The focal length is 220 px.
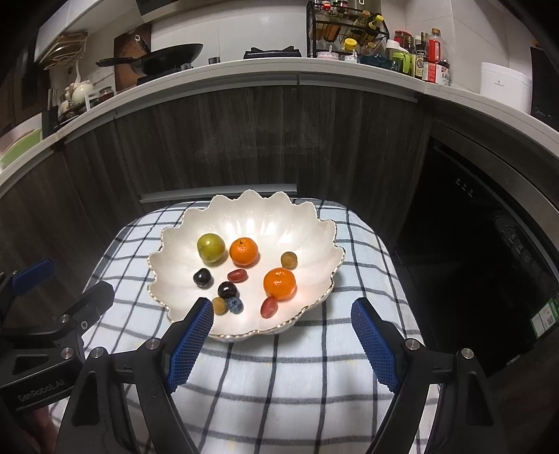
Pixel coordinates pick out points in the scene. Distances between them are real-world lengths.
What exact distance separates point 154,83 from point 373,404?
0.80 m

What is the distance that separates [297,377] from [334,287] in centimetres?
14.8

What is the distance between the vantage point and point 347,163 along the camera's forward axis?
2.009ft

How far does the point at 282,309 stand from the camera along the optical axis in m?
0.28

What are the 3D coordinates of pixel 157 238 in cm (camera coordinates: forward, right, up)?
(40.8, -27.0, 0.4)

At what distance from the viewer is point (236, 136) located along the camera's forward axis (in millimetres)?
555

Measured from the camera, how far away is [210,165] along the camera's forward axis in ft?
2.02

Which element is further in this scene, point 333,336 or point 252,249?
point 252,249

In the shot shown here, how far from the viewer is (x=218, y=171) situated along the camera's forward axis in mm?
629

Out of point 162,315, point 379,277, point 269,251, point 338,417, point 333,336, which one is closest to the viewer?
point 338,417

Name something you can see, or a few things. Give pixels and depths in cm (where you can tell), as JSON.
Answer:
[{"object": "white scalloped bowl", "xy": [265, 213], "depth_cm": 40.2}, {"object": "blueberry", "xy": [233, 304], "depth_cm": 27.8}, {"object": "blue-checked cloth", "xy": [314, 366], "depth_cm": 22.7}, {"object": "dark built-in appliance", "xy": [471, 227]}, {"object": "green fruit", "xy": [211, 247], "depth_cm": 32.8}, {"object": "red grape", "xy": [237, 275], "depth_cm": 31.7}]

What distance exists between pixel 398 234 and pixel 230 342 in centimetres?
74.3

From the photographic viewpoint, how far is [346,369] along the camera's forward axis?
21.8cm

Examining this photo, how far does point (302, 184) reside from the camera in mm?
667

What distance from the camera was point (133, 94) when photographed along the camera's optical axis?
0.40 m

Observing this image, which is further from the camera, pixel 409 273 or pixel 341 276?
pixel 409 273

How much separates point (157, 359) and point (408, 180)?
30.98 inches

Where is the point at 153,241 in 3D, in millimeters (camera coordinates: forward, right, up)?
(400, -276, -2)
